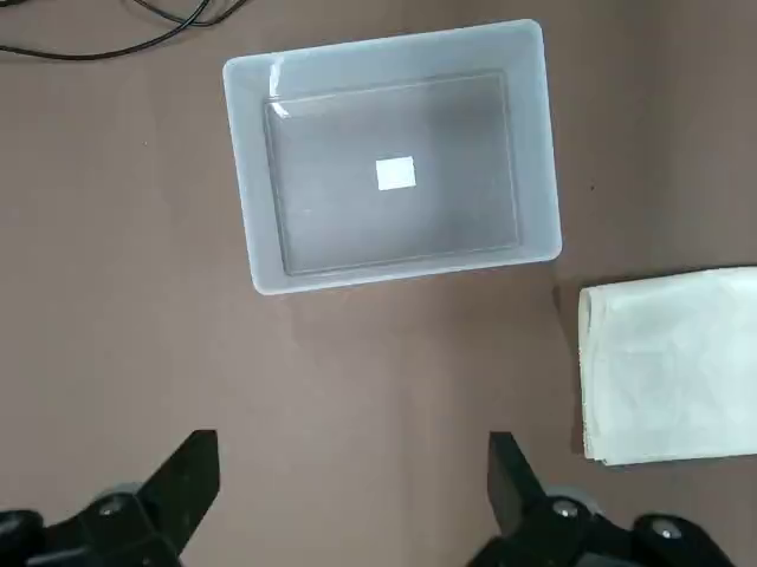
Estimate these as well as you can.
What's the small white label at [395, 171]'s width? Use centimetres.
4.5 cm or so.
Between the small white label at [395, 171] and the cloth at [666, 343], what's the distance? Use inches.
approx 15.7 in
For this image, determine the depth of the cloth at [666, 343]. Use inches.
22.3 in from the camera.
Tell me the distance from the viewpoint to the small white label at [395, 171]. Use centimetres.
Its depth is about 56.8 cm.
